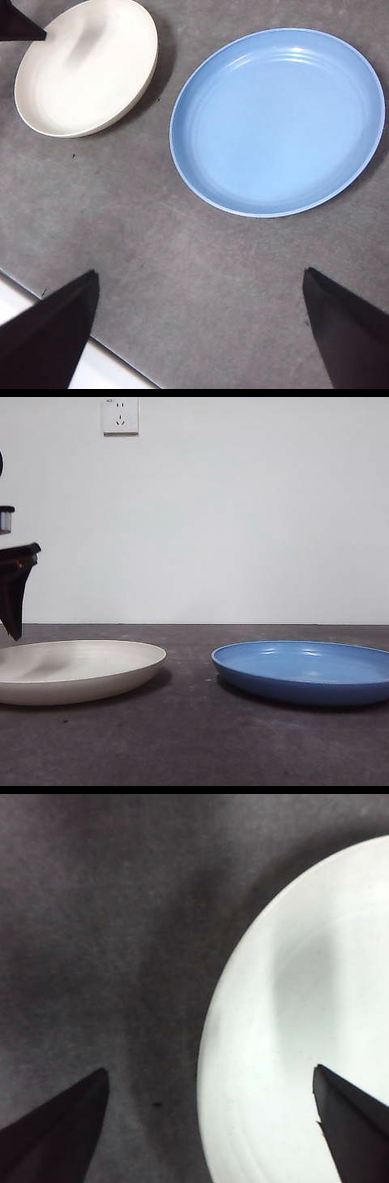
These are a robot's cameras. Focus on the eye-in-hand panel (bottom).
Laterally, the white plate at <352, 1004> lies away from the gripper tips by 7 cm to the right.
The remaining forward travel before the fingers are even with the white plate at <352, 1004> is 6 cm.
